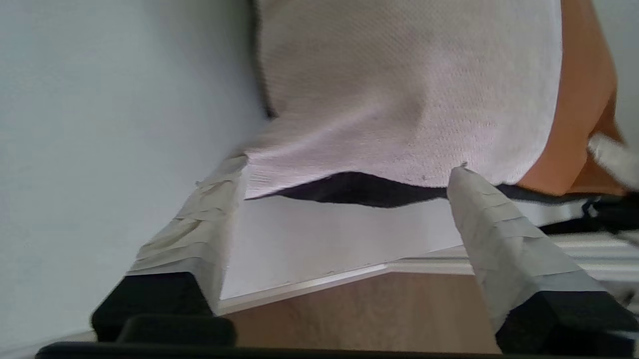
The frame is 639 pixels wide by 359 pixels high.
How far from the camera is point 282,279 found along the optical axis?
8.77 inches

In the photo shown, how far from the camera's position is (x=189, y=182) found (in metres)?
0.193
